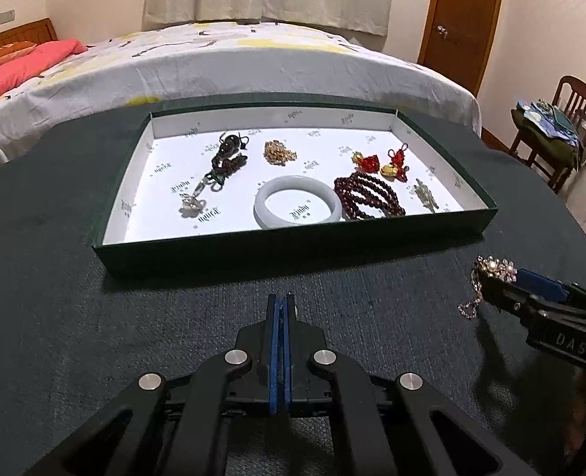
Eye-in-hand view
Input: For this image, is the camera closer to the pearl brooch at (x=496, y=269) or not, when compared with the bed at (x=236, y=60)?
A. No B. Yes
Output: B
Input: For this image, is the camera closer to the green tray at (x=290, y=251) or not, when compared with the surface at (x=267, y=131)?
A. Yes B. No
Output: A
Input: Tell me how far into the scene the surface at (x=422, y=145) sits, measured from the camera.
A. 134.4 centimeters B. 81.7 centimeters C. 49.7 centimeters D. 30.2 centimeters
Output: D
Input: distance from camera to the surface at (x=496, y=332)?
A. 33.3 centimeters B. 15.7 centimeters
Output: B
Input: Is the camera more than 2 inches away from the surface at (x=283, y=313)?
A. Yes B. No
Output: A
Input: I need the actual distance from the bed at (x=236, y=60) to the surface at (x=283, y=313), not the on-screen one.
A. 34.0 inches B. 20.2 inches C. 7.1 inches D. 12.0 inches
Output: B
